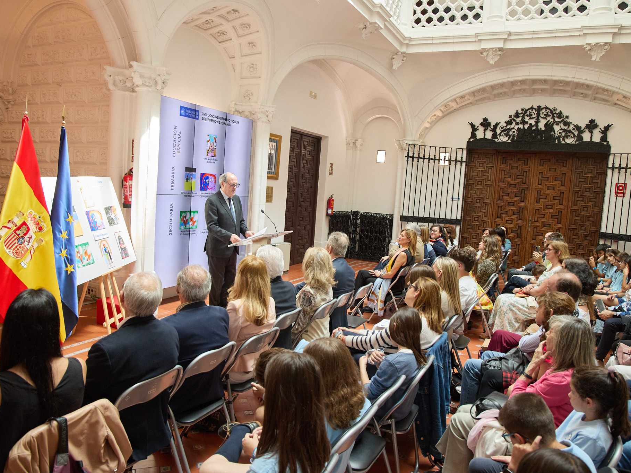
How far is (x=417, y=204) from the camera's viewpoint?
33.6ft

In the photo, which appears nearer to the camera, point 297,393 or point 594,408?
point 297,393

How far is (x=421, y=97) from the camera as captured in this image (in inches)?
367

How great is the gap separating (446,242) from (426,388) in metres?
4.93

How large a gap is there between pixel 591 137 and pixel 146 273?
9.25m

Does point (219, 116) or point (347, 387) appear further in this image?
point (219, 116)

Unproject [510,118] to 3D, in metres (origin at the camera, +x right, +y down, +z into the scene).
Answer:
(4.00, -2.42, 9.40)

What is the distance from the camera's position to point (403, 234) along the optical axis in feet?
18.0

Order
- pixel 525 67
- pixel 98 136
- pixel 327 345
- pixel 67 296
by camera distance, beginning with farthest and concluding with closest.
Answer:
1. pixel 525 67
2. pixel 98 136
3. pixel 67 296
4. pixel 327 345

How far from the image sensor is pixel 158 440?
2.12 meters

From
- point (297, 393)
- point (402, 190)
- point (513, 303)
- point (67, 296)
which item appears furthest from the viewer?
point (402, 190)

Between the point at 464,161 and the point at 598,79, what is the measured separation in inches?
109

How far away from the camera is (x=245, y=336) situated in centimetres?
288

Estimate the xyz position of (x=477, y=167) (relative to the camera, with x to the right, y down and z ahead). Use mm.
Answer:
(3479, -1480, 9851)

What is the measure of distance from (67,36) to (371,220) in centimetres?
704

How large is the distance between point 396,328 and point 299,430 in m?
1.10

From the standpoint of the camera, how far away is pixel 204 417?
2882 millimetres

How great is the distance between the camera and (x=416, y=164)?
400 inches

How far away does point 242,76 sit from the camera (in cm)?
675

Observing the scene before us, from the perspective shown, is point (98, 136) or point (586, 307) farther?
point (98, 136)

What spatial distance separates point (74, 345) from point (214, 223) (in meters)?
1.71

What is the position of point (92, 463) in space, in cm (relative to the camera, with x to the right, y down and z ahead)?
(-82, 83, 170)

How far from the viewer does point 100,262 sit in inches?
168
